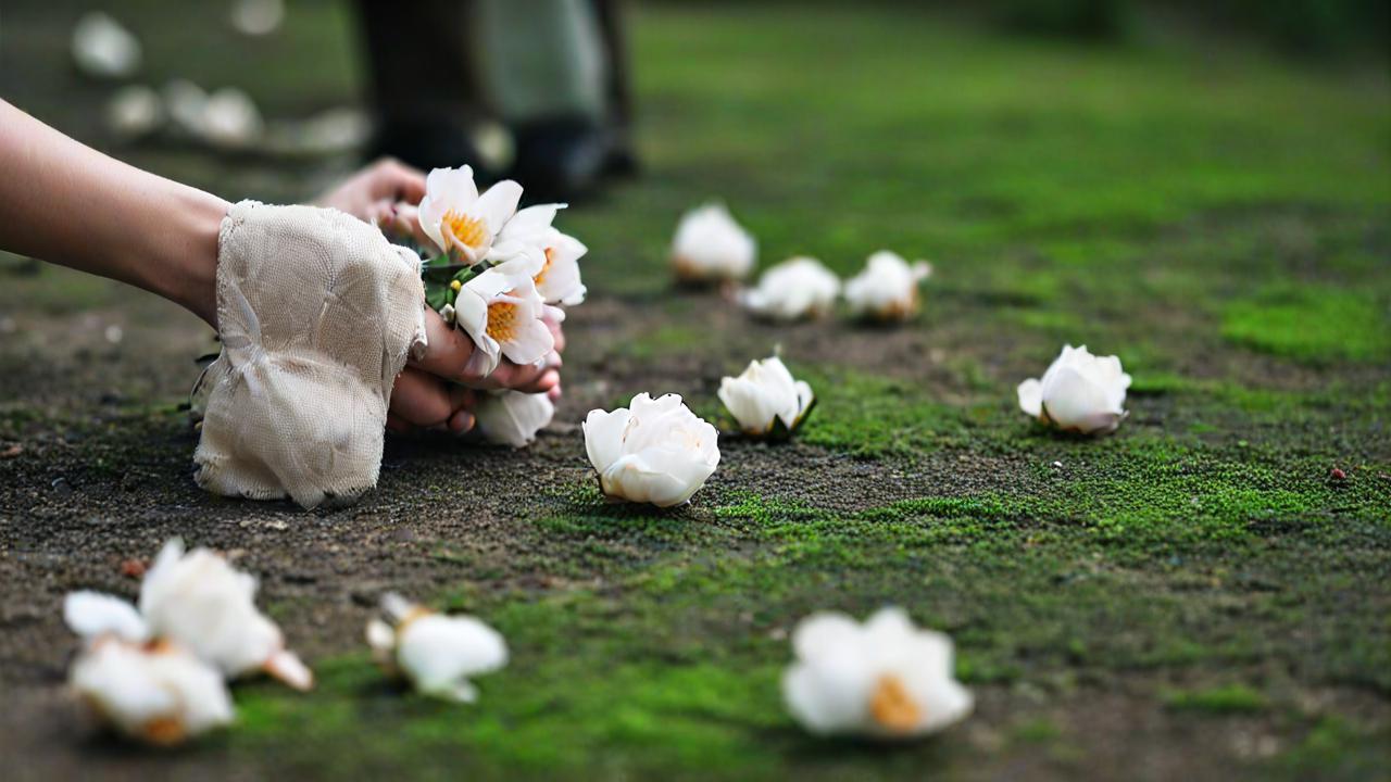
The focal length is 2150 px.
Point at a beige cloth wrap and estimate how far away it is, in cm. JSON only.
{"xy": [304, 354], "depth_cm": 89.8}
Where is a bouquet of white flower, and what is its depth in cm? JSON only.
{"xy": [497, 282], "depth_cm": 93.0}
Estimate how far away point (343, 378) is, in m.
0.904
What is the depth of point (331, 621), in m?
0.802
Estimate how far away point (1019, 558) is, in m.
0.852
